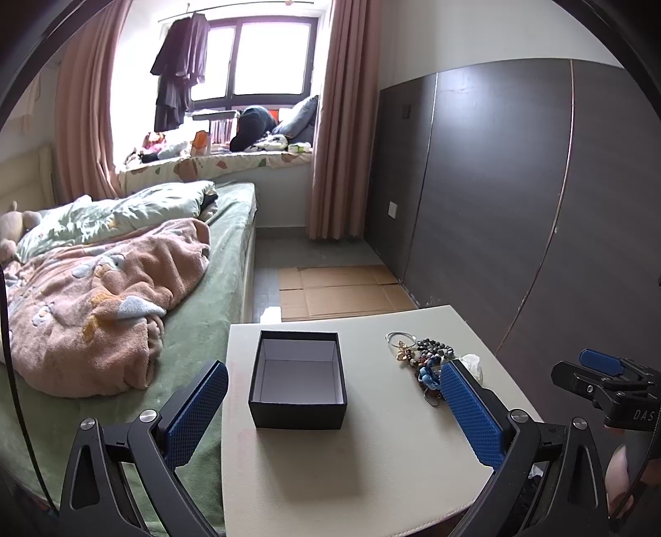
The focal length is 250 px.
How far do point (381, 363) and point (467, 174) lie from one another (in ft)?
2.729

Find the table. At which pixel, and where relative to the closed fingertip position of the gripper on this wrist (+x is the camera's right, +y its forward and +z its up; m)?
[372, 474], offset (0.043, 0.088, -0.168)

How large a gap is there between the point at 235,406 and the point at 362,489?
181mm

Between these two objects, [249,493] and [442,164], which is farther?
[442,164]

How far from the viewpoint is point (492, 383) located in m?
0.322

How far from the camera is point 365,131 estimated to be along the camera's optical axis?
1.435 meters

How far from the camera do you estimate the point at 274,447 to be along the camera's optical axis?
0.239 meters

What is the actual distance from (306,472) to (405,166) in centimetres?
141.5

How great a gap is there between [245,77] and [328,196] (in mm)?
1746

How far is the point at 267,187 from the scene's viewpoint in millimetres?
1624

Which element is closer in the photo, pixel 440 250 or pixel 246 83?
pixel 440 250

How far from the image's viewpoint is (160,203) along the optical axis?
0.704m

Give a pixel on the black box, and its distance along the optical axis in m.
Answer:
(297, 380), 0.325 m

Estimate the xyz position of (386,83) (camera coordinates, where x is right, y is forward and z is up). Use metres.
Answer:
(0.363, 1.270, 1.364)

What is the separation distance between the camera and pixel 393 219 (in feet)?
4.768

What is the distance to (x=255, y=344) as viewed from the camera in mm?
375

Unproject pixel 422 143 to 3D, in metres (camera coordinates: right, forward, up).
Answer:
(0.443, 1.050, 0.707)

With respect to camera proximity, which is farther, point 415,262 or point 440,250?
point 415,262

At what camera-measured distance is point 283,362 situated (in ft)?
1.142
